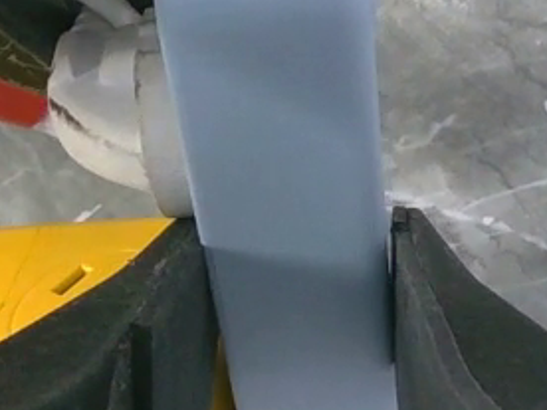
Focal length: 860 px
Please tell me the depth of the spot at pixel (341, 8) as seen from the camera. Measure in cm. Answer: 10.5 cm
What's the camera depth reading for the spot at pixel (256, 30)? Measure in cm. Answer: 10.6 cm
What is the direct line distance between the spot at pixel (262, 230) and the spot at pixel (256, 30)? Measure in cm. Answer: 3.0 cm
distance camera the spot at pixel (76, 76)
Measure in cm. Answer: 13.5 cm
